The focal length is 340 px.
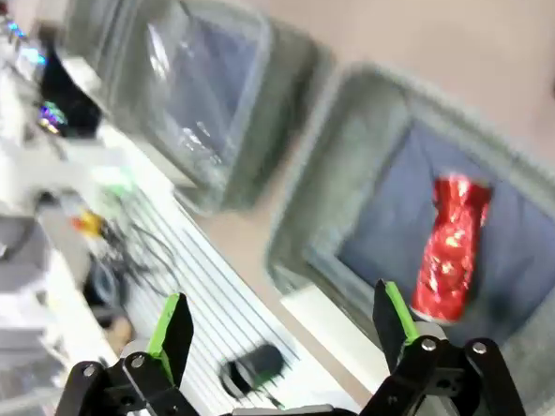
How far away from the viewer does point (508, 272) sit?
26.2cm

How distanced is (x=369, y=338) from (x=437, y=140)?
7.92 inches

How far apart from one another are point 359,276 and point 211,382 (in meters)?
0.549

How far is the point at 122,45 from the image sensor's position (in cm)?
43.6

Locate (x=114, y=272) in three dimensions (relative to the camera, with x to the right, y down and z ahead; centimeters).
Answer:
(-45.4, 17.8, 87.2)

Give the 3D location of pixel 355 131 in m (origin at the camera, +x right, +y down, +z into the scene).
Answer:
(0.073, -0.071, 0.308)

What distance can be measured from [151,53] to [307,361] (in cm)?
57.5

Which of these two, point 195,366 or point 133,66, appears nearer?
point 133,66

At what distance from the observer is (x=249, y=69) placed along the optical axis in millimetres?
430

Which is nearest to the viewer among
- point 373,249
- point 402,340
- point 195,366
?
point 402,340

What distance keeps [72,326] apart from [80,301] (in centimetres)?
13.4

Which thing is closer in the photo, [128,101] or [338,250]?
[338,250]

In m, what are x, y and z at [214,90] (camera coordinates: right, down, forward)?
(-0.090, -0.169, 0.467)

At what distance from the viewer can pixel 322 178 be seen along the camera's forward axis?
0.327 m

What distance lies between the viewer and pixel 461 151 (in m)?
0.284

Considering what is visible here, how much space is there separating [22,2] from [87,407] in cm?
215.1

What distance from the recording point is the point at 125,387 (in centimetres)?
8.6

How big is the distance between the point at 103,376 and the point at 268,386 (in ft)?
1.848

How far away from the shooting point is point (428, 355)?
0.093 meters

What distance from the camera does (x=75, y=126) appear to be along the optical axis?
1988 mm

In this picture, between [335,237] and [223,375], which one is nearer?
[335,237]

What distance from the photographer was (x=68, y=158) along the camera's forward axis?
2.342ft

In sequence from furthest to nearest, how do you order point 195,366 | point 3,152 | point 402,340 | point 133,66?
point 195,366 → point 3,152 → point 133,66 → point 402,340
